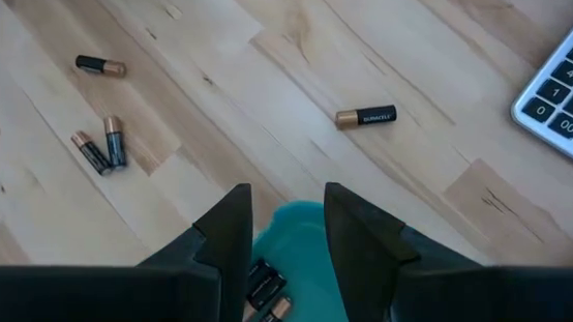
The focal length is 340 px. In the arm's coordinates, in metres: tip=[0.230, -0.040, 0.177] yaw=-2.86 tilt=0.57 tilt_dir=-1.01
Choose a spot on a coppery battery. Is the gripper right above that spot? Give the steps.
Coppery battery: at (94, 65)
Going straight down, the gripper lands at: (299, 203)
Gap right in the image ≈ -0.199 m
Gap up in the image ≈ 0.133 m
Image right, in the arm's axes = (cos(yaw), sin(yaw)) = (cos(-2.86), sin(-2.86)) = (-0.961, -0.278)
Image up, in the arm's axes = (-sin(yaw), cos(yaw)) = (0.278, -0.961)
Move = gap right * image right + gap up * image up = -0.199 * (-0.961, -0.278) + 0.133 * (0.278, -0.961) = (0.228, -0.072) m
Target = tip + move = (0.230, -0.040) + (0.228, -0.072) = (0.458, -0.112) m
Distance to move = sqrt(0.228^2 + (-0.072)^2) = 0.239 m
Lined up (within 0.02 m)? 0.239 >= 0.02, so no
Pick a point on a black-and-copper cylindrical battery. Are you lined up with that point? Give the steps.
Black-and-copper cylindrical battery: at (82, 140)
Going straight down, the gripper lands at: (299, 203)
Gap right in the image ≈ -0.207 m
Gap up in the image ≈ 0.060 m
Image right, in the arm's axes = (cos(yaw), sin(yaw)) = (cos(-2.86), sin(-2.86)) = (-0.961, -0.278)
Image up, in the arm's axes = (-sin(yaw), cos(yaw)) = (0.278, -0.961)
Move = gap right * image right + gap up * image up = -0.207 * (-0.961, -0.278) + 0.060 * (0.278, -0.961) = (0.216, 0.000) m
Target = tip + move = (0.230, -0.040) + (0.216, 0.000) = (0.446, -0.040) m
Distance to move = sqrt(0.216^2 + 0.000^2) = 0.216 m
Lined up (within 0.02 m)? 0.216 >= 0.02, so no
